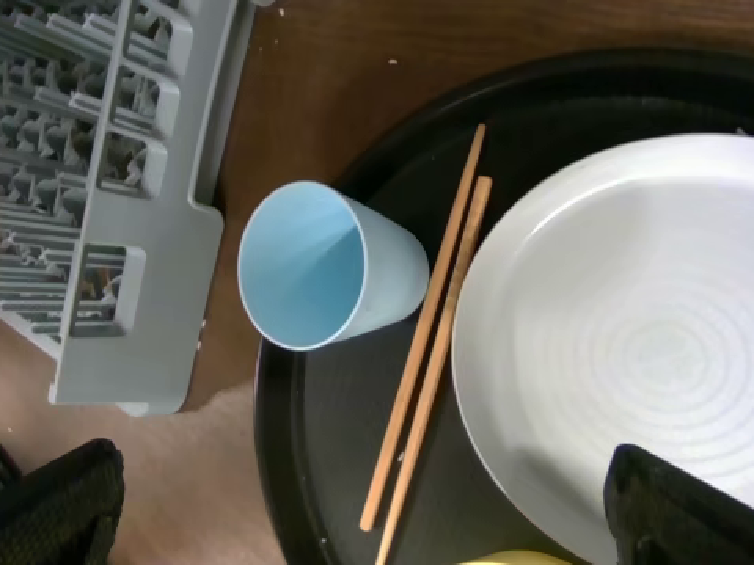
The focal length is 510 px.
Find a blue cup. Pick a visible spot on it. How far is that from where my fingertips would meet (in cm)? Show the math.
Where the fingertips would meet: at (360, 468), depth ≈ 9.5 cm
Blue cup: at (332, 264), depth ≈ 29.6 cm
Ahead = object depth - fingertip depth = 29.6 - 9.5 = 20.1 cm
Right of the fingertips ≈ -1.7 cm
Down from the fingertips ≈ -4.5 cm
Total distance = √(ahead² + right² + down²) = √(20.1² + (-1.7)² + (-4.5)²) = 20.7 cm
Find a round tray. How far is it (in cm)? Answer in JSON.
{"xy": [574, 104], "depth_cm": 25.0}
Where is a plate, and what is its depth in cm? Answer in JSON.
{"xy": [660, 327], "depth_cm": 22.6}
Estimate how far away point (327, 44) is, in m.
0.345
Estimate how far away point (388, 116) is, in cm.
31.6
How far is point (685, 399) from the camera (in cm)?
22.0
